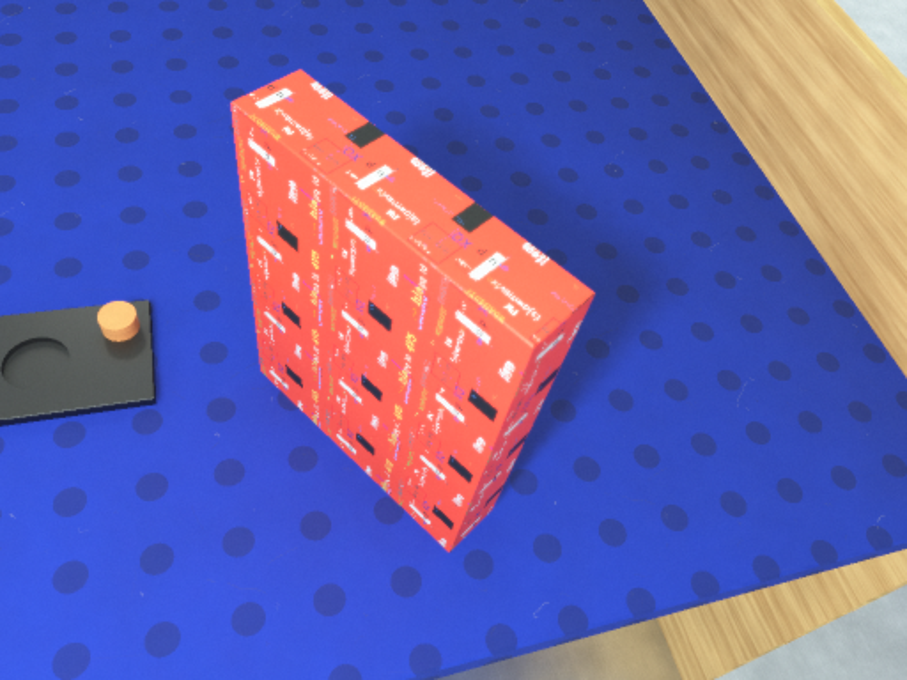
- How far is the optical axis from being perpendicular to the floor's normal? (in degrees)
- 54°
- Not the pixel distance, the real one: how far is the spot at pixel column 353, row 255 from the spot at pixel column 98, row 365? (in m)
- 0.259 m
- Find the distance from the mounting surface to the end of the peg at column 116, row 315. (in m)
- 0.014 m
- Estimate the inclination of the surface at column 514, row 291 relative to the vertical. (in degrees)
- 90°
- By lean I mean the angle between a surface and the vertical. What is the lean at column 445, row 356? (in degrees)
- 0°
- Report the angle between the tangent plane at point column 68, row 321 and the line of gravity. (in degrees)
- 90°
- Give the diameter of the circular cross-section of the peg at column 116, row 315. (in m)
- 0.025 m
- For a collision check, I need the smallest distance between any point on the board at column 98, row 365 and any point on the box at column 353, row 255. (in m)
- 0.071 m
